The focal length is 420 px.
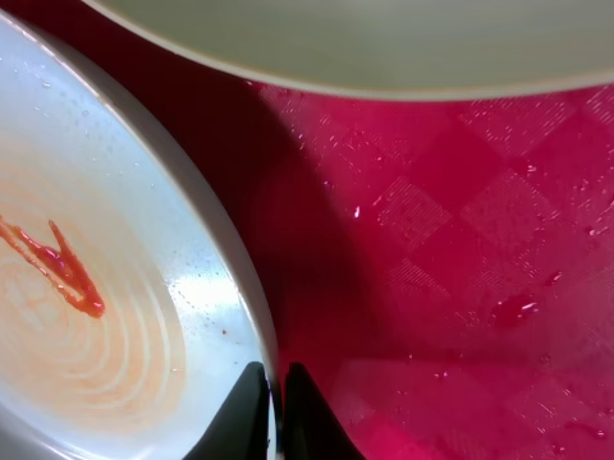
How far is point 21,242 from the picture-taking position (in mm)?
113

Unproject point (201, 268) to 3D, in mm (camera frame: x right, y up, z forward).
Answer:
(-25, -9, 96)

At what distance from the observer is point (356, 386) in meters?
0.104

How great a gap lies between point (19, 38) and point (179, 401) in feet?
0.332

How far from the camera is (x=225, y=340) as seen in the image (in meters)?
0.102

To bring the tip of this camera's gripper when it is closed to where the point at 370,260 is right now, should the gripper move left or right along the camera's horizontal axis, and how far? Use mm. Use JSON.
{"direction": "right", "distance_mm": 21}

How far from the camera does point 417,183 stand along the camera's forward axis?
0.080 meters

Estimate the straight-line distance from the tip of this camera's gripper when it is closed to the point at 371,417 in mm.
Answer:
30

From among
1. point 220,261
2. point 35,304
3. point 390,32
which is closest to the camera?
point 390,32

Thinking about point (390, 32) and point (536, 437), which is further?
point (536, 437)

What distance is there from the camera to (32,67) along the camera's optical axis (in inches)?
3.46

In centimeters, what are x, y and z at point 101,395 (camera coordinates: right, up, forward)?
(-6.6, -5.4, 12.9)

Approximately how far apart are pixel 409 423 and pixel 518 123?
7.4cm

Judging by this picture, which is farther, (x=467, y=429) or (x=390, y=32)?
(x=467, y=429)

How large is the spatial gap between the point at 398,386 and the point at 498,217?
47 mm

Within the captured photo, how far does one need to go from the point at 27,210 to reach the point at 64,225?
0.013 m

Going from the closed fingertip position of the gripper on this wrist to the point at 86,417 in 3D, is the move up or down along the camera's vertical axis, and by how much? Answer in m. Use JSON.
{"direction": "down", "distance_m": 0.030}

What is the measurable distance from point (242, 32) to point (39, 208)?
76 mm

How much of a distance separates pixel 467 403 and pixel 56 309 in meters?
0.115

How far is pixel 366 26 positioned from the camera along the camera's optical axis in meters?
0.067

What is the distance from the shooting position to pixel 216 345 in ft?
0.341

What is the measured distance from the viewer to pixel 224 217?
92 mm

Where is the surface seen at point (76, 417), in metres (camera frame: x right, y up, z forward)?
(-0.081, -0.066, 0.139)

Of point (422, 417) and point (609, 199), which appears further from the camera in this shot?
point (422, 417)

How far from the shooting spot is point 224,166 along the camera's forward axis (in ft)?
0.297

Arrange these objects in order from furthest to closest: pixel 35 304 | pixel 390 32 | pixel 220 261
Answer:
pixel 35 304 → pixel 220 261 → pixel 390 32

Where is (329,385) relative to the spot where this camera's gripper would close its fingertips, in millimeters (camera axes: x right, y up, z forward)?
(13, -5, 12)
